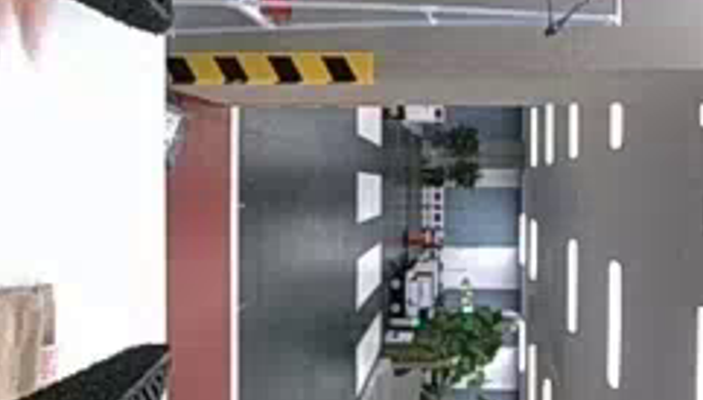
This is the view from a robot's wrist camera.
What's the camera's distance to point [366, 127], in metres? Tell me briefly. The estimated depth of point [366, 127] from the camera is 7.34 metres.
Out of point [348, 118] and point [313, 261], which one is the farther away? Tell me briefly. In this photo, of point [348, 118] and point [313, 261], the more distant one is point [348, 118].
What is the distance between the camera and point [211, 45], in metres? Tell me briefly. The camera is separated from point [211, 45] by 2.21 metres.
